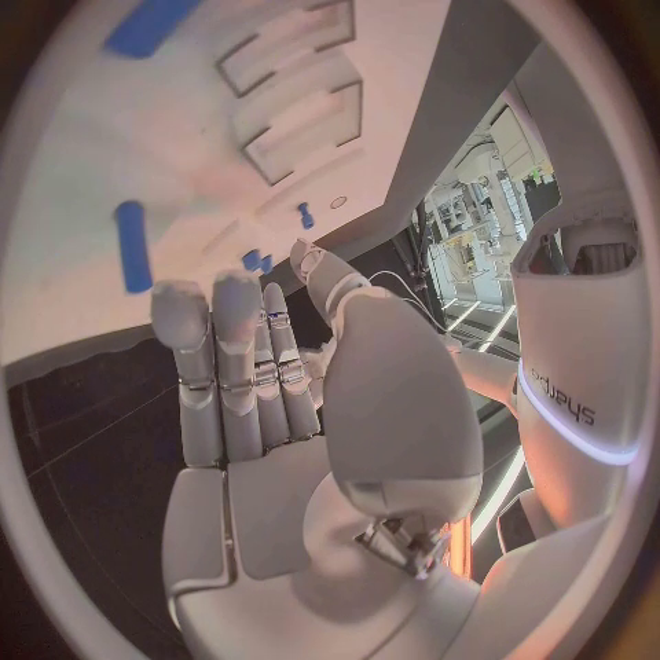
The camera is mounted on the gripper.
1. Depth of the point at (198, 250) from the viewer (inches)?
Its depth is about 6.2 in.
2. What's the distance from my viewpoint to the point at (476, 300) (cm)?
The point at (476, 300) sits about 348.0 cm away.
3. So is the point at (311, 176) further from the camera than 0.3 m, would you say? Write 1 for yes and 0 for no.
0
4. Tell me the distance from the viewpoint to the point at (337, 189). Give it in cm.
The camera is 18.1 cm from the point at (337, 189).
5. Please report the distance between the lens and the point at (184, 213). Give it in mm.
The depth is 105 mm.
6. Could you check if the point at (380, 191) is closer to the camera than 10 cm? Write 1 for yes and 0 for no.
0
